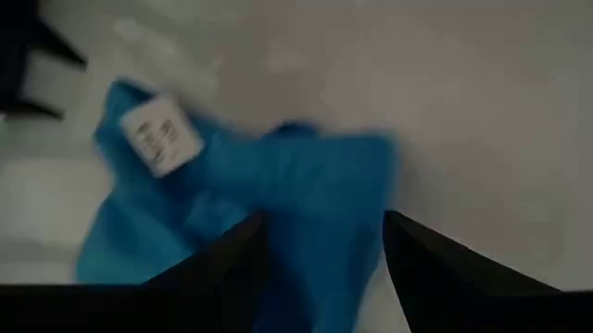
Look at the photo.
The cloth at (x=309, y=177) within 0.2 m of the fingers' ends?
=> yep
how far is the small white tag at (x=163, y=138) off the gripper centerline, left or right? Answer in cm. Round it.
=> Maybe 10 cm left.
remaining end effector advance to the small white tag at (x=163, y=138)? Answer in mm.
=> About 106 mm.
